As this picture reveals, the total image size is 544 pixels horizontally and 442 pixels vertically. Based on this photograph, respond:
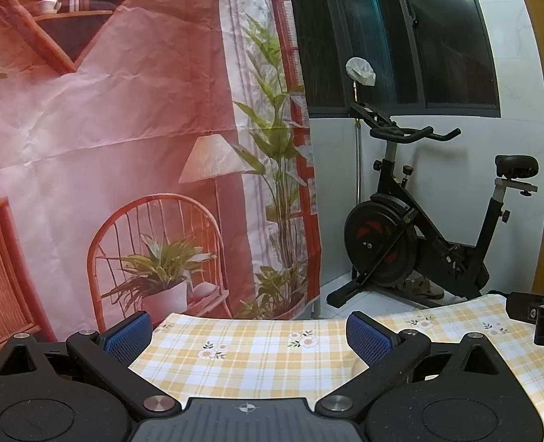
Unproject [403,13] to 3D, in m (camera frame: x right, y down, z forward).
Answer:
(0.824, -1.272, 1.395)

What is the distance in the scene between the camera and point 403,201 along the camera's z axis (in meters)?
1.393

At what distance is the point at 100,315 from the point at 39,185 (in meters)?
0.339

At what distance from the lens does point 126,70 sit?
59.9 cm

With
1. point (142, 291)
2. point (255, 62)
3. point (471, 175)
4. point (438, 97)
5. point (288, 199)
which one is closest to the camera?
point (142, 291)

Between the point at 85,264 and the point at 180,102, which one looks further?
the point at 180,102

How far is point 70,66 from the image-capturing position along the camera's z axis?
1.620 ft

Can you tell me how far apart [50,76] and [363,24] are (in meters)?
1.984

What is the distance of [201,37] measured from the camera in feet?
2.434

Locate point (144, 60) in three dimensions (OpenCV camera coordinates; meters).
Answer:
(-0.307, -0.407, 0.629)

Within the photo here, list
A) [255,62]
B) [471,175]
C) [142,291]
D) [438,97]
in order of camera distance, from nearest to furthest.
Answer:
[142,291], [255,62], [471,175], [438,97]

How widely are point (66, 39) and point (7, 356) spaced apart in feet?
2.348

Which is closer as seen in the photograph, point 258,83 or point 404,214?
point 258,83

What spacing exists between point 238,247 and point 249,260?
71 millimetres

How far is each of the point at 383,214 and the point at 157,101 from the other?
119.4cm

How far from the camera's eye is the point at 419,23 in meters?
1.351

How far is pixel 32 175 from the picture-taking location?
1.545ft

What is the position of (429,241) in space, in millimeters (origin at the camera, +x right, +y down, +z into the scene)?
(755, 86, 1306)

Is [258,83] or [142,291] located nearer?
[142,291]

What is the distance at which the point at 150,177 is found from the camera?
693 mm

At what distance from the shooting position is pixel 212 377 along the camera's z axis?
503 mm

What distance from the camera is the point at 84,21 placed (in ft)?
1.594

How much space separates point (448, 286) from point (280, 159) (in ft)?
3.331
